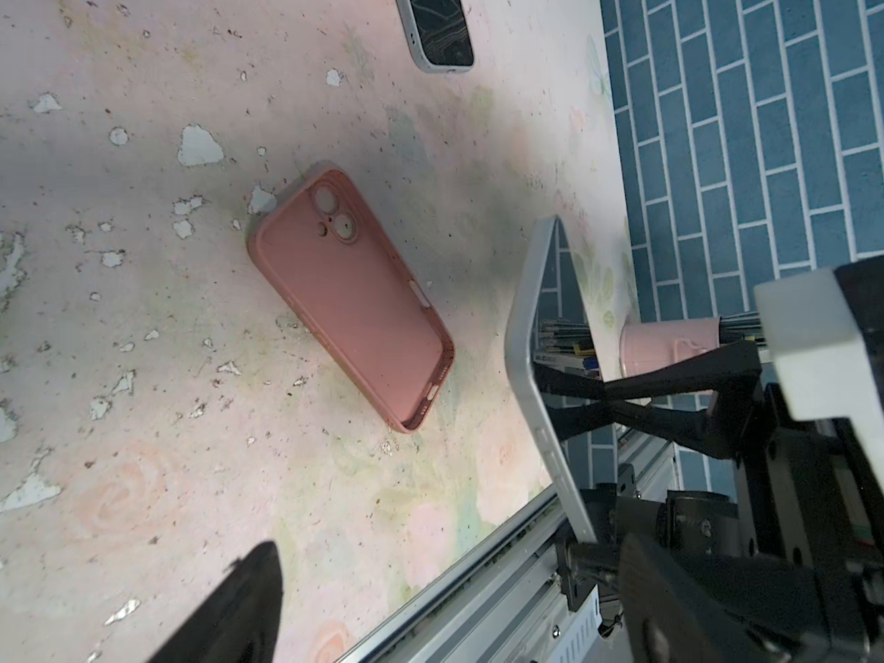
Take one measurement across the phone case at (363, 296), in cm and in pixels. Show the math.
Real span ≈ 15.3 cm
Edge pixels: (285, 200), (439, 389)
Apparent span = √((439 - 285)² + (389 - 200)²) = 244 px
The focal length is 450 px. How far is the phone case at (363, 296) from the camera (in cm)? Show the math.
Depth = focal length · real span / apparent span = 450 · 15.3 / 244 = 28.2 cm
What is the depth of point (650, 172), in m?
0.729
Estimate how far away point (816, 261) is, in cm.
60.0
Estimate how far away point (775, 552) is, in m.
0.165
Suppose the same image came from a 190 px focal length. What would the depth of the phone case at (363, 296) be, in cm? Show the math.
Depth = focal length · real span / apparent span = 190 · 15.3 / 244 = 11.9 cm
